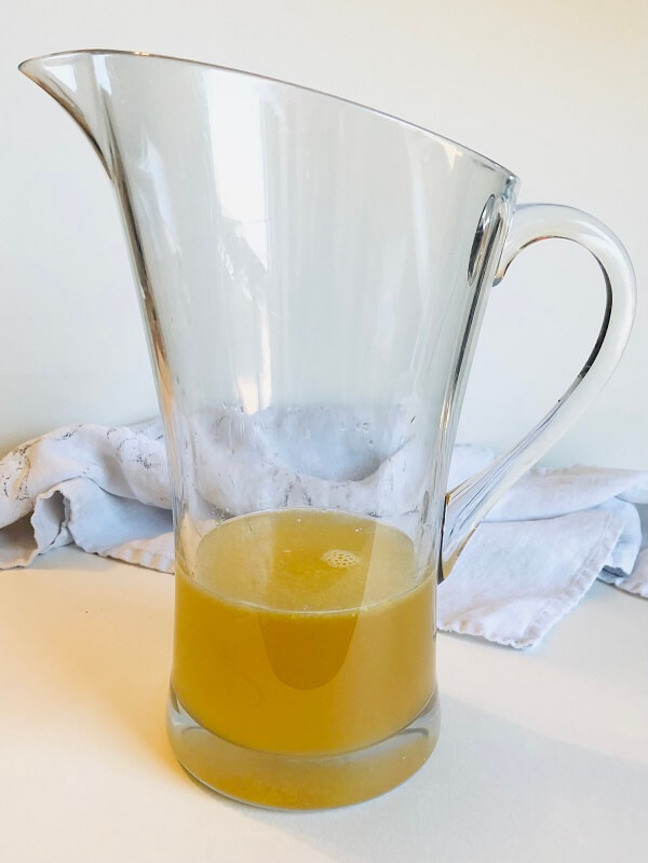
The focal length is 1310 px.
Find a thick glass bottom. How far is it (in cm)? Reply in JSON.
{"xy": [300, 768], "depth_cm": 45.6}
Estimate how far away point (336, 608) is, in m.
0.455
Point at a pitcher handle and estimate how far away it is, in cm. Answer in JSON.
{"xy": [575, 395], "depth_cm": 48.8}
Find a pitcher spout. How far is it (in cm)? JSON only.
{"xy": [73, 92], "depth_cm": 43.0}
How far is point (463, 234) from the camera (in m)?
0.443
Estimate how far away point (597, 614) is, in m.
0.633
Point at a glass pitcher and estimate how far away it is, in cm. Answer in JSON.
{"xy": [312, 401], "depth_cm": 47.2}
